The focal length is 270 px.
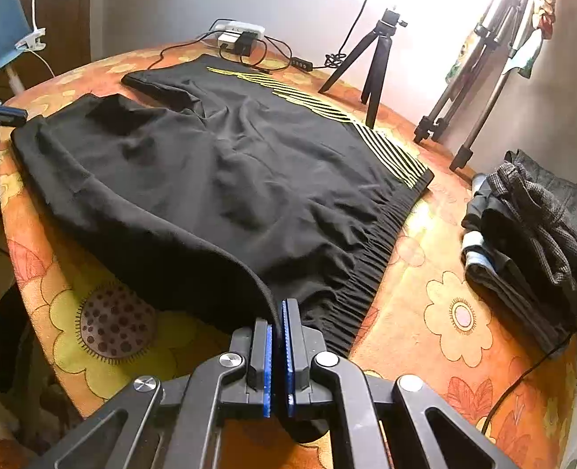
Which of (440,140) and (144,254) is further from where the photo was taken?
(440,140)

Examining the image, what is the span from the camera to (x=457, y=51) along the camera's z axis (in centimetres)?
35.1

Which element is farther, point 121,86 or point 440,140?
point 440,140

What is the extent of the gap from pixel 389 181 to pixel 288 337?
0.256 meters

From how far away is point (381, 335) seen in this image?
0.628ft

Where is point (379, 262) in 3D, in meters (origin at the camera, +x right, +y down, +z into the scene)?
(0.077, 0.023, 0.220)

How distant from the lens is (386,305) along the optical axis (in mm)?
209

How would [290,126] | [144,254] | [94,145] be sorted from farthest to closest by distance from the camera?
1. [290,126]
2. [94,145]
3. [144,254]

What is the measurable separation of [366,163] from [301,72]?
1.114ft

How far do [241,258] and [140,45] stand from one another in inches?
51.00

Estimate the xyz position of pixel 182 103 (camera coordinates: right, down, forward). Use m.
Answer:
(-0.128, -0.163, 0.292)

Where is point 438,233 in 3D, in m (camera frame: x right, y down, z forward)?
(0.177, -0.001, 0.289)

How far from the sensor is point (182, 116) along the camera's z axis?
0.260 metres

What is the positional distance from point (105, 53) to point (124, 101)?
159.1cm

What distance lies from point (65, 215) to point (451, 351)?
1.113 ft

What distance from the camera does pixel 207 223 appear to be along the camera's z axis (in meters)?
0.207

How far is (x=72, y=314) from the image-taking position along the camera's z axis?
5.38 inches

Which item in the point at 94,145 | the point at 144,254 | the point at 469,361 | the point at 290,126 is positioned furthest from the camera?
the point at 290,126

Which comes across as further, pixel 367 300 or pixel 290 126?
pixel 290 126

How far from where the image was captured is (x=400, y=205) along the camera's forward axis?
280mm

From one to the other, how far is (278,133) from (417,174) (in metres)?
0.184

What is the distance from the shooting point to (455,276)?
0.255 meters

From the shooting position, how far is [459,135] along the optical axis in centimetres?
44.6
